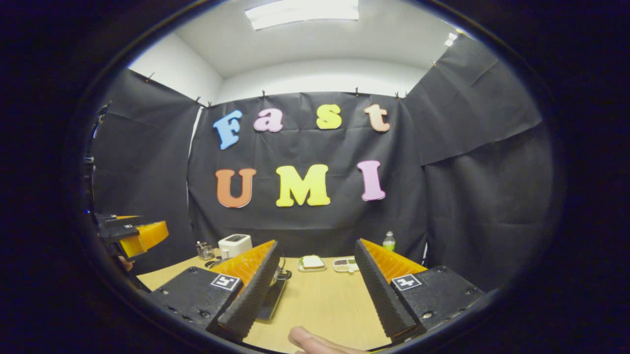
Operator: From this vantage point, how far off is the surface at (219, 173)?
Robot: Approx. 39.6 inches.
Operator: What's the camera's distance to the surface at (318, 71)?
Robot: Approx. 67.3 inches.
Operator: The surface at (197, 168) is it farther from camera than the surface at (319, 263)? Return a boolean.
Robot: True
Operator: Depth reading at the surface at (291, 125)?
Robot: Approx. 44.1 inches.
